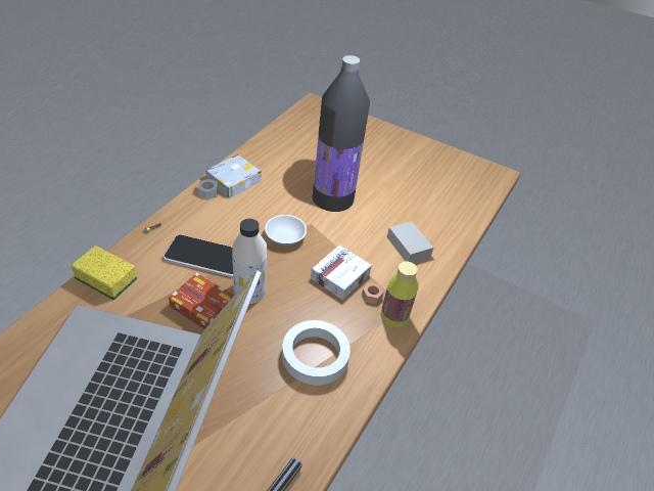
- the laptop near [109, 405] distance to camera: 82.7 cm
- the bottle near [340, 138] depth from viewpoint: 107.0 cm
- point [93, 421] z distance from camera: 80.8 cm
- d(point [206, 354], the laptop near [109, 405]): 17.8 cm
- estimated 3D distance, point [505, 177] to the nut near [207, 188]: 65.8 cm
